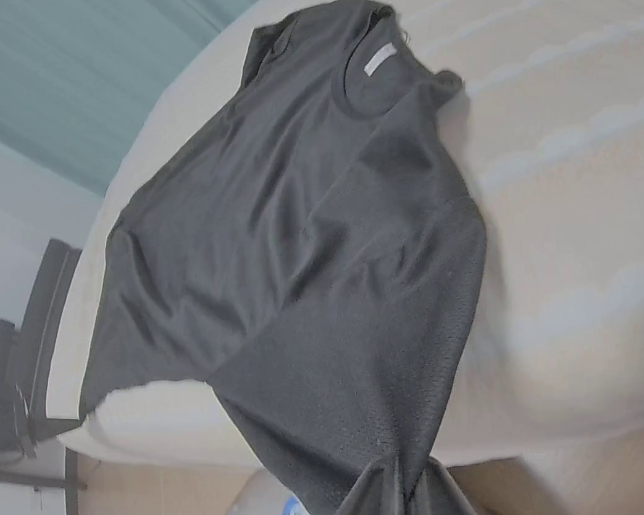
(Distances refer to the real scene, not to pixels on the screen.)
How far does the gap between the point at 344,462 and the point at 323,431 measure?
0.02 m

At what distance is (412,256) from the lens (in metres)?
0.14

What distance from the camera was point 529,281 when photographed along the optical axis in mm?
111

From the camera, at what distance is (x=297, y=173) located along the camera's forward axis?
0.25 meters

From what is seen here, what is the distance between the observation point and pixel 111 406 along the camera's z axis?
35.1cm

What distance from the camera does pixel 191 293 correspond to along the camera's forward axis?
0.28 metres

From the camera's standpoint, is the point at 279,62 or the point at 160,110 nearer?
the point at 279,62

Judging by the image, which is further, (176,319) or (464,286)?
(176,319)

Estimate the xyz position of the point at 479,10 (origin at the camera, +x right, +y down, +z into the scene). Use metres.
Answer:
(0.117, -0.210, 0.210)

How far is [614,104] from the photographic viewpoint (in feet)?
0.36

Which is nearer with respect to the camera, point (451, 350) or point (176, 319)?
point (451, 350)

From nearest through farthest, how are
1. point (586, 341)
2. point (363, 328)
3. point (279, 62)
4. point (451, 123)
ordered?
point (586, 341)
point (363, 328)
point (451, 123)
point (279, 62)

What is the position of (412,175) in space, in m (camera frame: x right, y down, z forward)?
(0.045, -0.043, 0.160)

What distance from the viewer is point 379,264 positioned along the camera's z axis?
15.0cm

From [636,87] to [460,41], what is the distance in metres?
0.14

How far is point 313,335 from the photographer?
15.8 centimetres

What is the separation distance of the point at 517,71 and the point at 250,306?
22.8 centimetres

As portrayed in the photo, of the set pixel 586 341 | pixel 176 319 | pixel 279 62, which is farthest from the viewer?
pixel 279 62

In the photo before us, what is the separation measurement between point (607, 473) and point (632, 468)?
3.4 centimetres

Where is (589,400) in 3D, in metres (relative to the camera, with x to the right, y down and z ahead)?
(0.107, 0.057, 0.092)

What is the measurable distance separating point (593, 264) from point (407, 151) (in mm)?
109

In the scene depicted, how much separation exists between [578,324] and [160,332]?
333 mm

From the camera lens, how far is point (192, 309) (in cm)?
26.9
